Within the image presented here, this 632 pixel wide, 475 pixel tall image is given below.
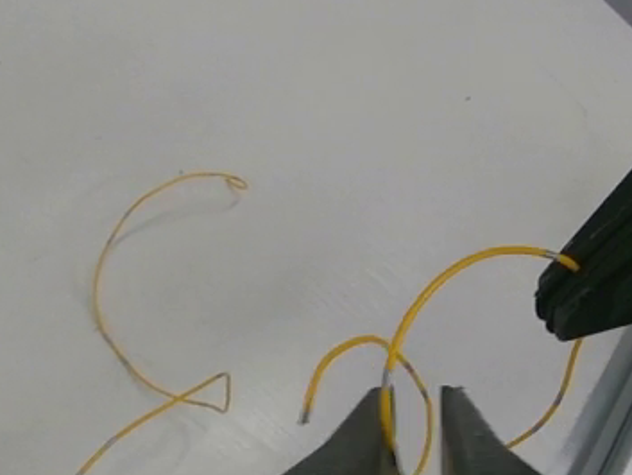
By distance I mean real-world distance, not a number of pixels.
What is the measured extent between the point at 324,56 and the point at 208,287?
184 millimetres

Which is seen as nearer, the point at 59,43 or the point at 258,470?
the point at 258,470

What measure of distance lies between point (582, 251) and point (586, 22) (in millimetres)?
507

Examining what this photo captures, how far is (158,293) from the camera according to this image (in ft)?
1.151

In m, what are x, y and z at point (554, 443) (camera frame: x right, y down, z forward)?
(0.136, 0.117, 0.379)

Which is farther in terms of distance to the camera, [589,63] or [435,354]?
[589,63]

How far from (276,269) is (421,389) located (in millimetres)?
100

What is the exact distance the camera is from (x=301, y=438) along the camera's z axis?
0.335 m

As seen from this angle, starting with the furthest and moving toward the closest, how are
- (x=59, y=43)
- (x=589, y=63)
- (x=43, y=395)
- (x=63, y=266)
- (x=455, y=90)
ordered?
(x=589, y=63)
(x=455, y=90)
(x=59, y=43)
(x=63, y=266)
(x=43, y=395)

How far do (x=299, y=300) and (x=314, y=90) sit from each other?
0.143 m

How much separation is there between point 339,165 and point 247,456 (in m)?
0.181

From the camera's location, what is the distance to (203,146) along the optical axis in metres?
0.402

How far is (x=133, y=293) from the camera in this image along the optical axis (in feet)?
1.139

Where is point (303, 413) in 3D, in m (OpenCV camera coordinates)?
(-0.006, 0.086, 0.342)

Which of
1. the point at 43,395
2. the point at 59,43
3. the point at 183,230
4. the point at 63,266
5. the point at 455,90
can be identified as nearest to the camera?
the point at 43,395

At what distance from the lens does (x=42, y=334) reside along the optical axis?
12.80 inches

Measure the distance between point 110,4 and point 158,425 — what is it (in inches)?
9.58

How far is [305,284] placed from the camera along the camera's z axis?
378 mm

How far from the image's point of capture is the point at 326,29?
1.565 ft

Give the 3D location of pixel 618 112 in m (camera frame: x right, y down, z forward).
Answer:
(0.240, -0.101, 0.544)

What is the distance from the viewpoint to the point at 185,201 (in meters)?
0.381

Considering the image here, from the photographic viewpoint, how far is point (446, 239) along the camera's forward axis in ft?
1.394

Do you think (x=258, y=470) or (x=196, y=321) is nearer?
(x=258, y=470)
